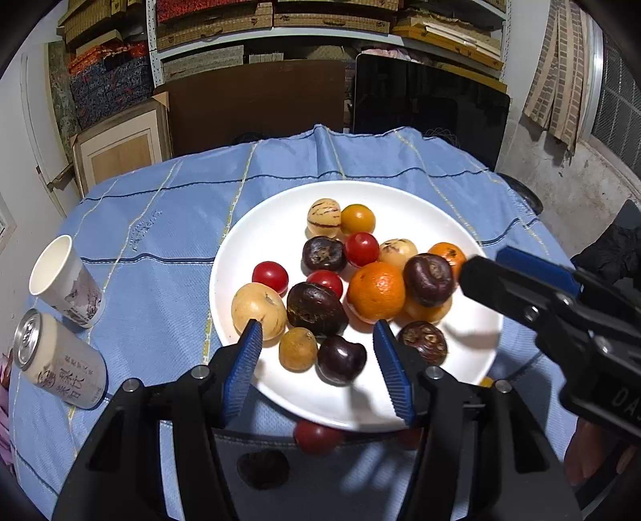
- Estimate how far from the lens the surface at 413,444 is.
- 12.2cm.
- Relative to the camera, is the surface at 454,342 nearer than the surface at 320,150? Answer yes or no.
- Yes.
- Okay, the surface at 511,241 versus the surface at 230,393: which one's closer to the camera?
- The surface at 230,393.
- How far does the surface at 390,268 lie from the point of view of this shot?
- 17.3cm.
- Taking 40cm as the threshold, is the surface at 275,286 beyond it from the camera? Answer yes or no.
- No.
